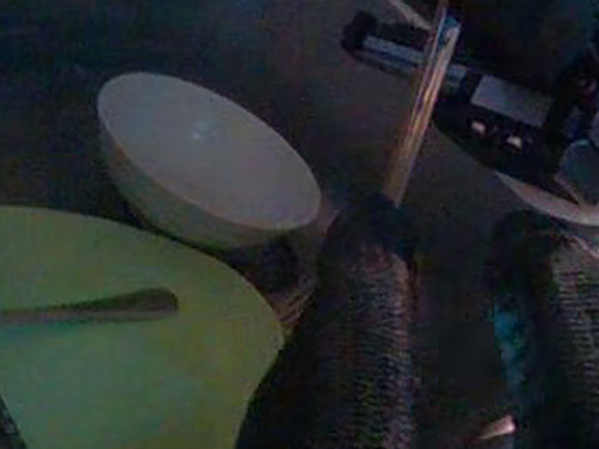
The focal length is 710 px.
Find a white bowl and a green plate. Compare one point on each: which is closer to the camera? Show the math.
White bowl: at (194, 163), depth ≈ 45.2 cm
Green plate: at (128, 409), depth ≈ 32.2 cm
Compare the depths: 32.2 < 45.2
Answer: green plate
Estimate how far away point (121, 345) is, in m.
0.351
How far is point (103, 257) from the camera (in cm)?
37.7
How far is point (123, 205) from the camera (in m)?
0.414
